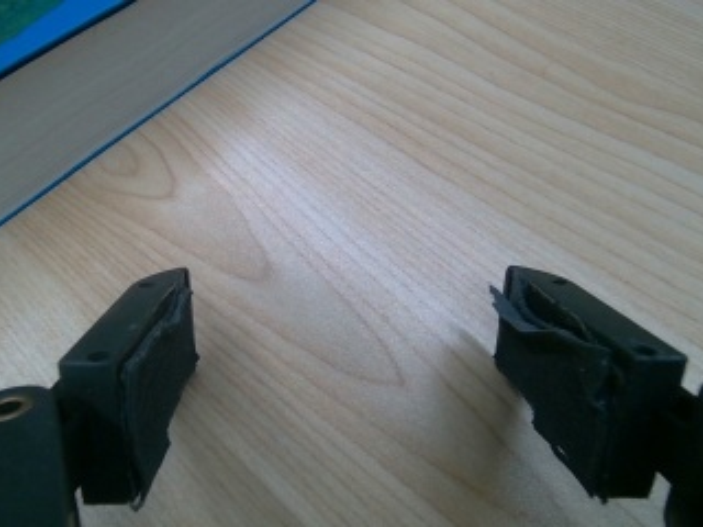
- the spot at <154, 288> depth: 0.078 m
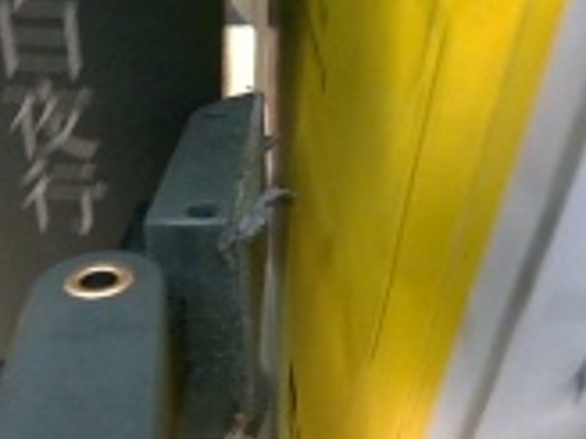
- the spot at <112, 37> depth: 0.089 m
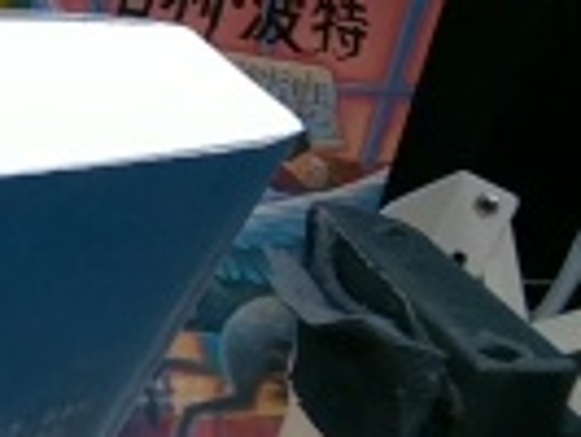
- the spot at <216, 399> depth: 0.409 m
